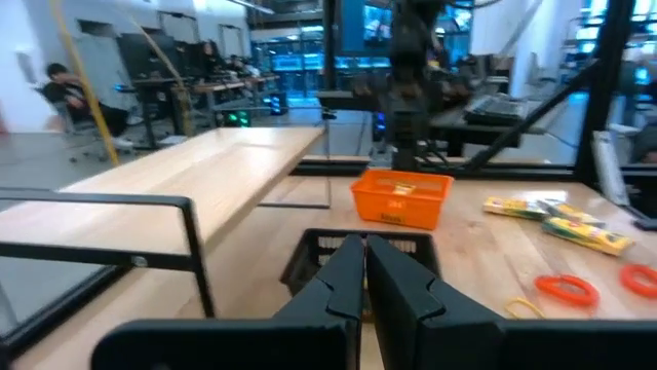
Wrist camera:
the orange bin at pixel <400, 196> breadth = 0.142 m
